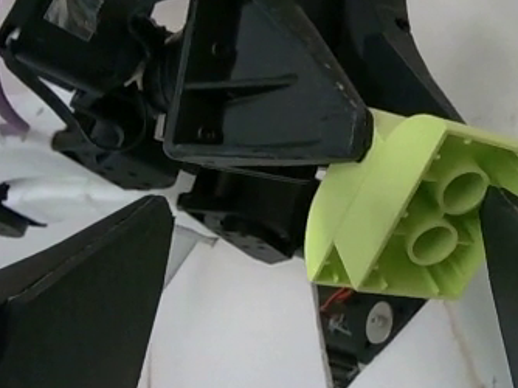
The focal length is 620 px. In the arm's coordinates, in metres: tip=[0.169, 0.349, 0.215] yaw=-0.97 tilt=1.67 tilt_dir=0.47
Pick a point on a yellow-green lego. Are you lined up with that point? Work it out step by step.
Yellow-green lego: pixel (394, 227)
Spot straight below the gripper: (361, 220)
Offset right in the picture ≈ 0.010 m
Offset up in the picture ≈ -0.007 m
Picture right, in the arm's axes = (cos(yaw), sin(yaw)) = (cos(-0.97), sin(-0.97)) = (0.565, -0.825)
Picture up, in the arm's axes = (-sin(yaw), cos(yaw)) = (0.825, 0.565)
Move = offset right × picture right + offset up × picture up = 0.010 × (0.565, -0.825) + (-0.007) × (0.825, 0.565) = (0.000, -0.012) m
Target = tip + move = (0.169, 0.349) + (0.000, -0.012) = (0.169, 0.337) m
Length of the move = √(0.000² + (-0.012)²) = 0.012 m
Lined up (within 0.02 m)? 0.012 < 0.02, so yes
